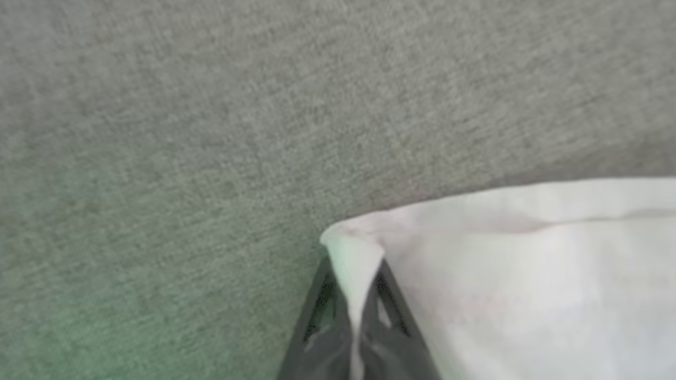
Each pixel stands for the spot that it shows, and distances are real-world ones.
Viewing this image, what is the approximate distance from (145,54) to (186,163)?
2.5 cm

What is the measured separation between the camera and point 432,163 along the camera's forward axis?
0.105 metres

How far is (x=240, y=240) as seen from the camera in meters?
0.101

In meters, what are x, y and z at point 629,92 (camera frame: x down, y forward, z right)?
(-0.023, 0.109, 0.069)

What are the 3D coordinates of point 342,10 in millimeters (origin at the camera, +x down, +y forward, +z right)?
(-41, 105, 1)

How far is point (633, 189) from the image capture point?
0.344ft

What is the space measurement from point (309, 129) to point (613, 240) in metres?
0.071

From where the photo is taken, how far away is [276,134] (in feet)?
0.336

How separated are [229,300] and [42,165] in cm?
4.8

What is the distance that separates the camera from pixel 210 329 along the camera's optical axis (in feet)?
0.326

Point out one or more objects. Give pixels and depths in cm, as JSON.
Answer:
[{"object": "white sleeve", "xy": [607, 324], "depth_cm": 9.8}]

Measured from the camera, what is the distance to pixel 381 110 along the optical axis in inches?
4.11

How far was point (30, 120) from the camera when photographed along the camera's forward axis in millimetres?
100

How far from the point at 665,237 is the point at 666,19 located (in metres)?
0.054

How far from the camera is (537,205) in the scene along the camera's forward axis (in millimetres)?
103
